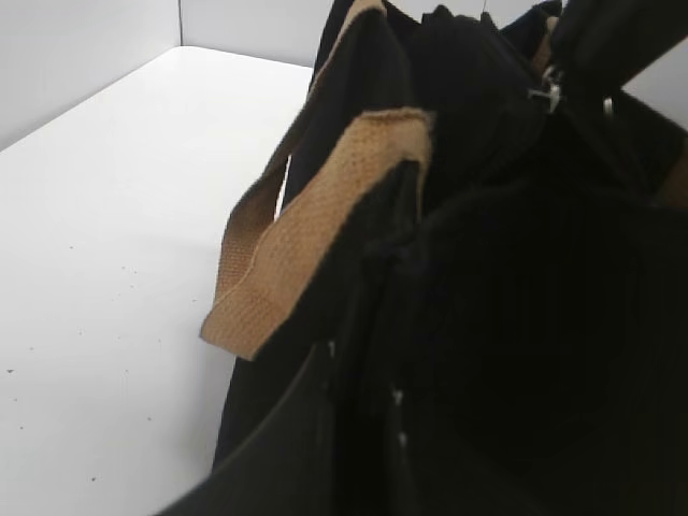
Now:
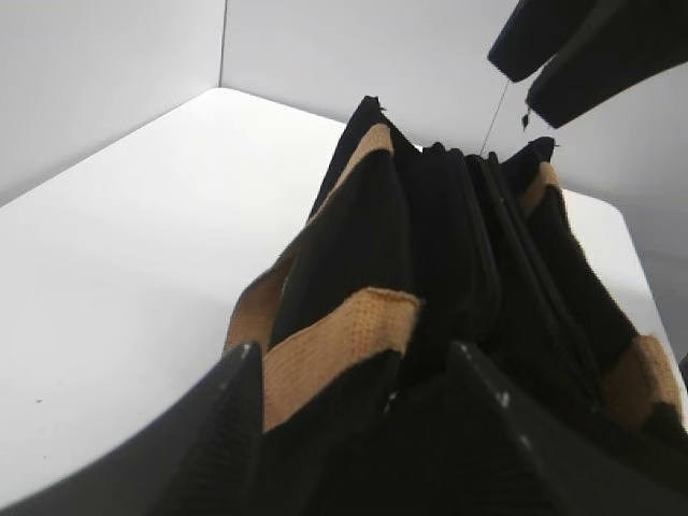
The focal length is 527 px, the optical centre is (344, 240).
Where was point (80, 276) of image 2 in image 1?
[51, 237]
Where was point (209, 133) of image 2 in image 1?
[176, 90]
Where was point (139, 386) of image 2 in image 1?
[128, 337]
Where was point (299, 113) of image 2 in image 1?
[270, 63]
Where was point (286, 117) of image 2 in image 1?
[257, 68]
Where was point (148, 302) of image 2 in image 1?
[129, 255]
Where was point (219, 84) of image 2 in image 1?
[182, 43]
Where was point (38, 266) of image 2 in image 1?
[4, 231]
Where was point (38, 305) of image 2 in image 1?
[7, 269]
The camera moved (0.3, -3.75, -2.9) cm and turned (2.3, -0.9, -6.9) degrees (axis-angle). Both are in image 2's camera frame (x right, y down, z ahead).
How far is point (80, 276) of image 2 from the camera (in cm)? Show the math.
Same point in image 1: (51, 237)
Lens distortion: small
Corrected for the turn = (51, 237) rotated by (-2.3, 0.9, 6.9) degrees = (63, 224)
Parallax in y = 224 - 276 = -52 px
Pixels from centre = 224 - 240 = -16 px
Depth = (focal length × move down - pixels from centre × move ahead) / parallax = (527 × (-3.75) - (-16) × (-2.9)) / (-52) = (-1976.25 - 46.4) / (-52) = -2022.65 / (-52) = 38.9 cm
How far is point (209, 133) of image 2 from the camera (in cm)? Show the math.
Same point in image 1: (176, 90)
Lens distortion: small
Corrected for the turn = (176, 90) rotated by (-2.3, 0.9, 6.9) degrees = (205, 95)
Parallax in y = 95 - 133 = -38 px
Pixels from centre = 95 - 240 = -145 px
Depth = (focal length × move down - pixels from centre × move ahead) / parallax = (527 × (-3.75) - (-145) × (-2.9)) / (-38) = (-1976.25 - 420.5) / (-38) = -2396.75 / (-38) = 63.1 cm
